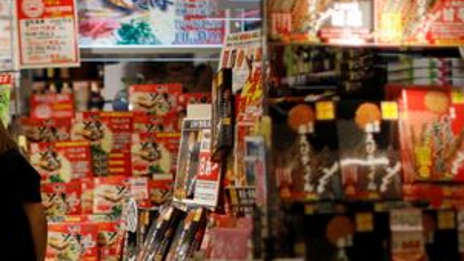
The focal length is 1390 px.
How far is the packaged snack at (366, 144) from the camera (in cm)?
502.7
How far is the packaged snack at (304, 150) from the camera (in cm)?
492.6
